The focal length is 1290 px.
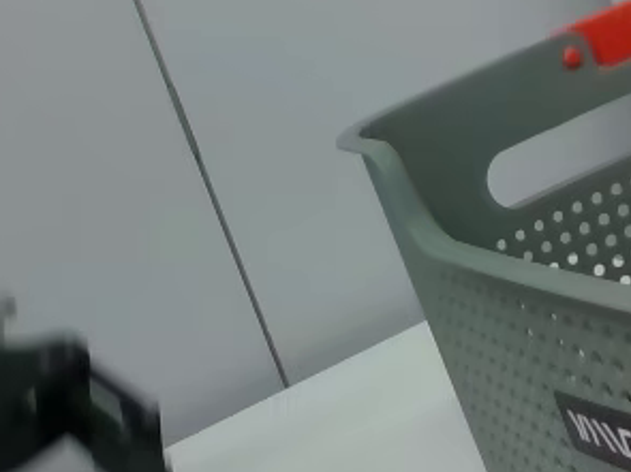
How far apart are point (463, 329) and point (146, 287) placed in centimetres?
39.3

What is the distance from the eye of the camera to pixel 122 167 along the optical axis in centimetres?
83.0

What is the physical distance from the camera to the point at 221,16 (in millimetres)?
840

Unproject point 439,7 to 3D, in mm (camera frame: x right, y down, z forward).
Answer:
(84, -156, 890)

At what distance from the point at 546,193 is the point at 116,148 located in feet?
1.07

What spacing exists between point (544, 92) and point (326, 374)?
32.7cm

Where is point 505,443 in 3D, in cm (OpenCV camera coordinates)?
(7.2, 7.9, 50.5)

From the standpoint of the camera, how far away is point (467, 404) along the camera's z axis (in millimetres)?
526

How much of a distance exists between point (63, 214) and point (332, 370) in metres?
0.21

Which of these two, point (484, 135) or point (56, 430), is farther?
point (484, 135)

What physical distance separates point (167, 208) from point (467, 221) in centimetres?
30.9

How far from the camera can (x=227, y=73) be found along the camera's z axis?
0.85 m

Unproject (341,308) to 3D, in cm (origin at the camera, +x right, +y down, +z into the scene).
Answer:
(1.8, 5.0, 89.5)

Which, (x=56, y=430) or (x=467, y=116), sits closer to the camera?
(x=56, y=430)

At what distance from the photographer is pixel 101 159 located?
32.48 inches

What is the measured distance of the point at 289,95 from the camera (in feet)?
2.83

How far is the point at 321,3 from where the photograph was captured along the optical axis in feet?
2.83

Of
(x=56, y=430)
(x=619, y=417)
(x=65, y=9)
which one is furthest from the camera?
(x=65, y=9)

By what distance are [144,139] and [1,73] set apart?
101mm

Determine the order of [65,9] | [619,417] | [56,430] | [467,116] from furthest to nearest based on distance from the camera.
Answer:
[65,9] > [467,116] > [56,430] > [619,417]

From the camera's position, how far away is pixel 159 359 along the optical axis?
854 mm

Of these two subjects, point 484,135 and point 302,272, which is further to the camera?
point 302,272

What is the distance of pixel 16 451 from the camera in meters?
0.44
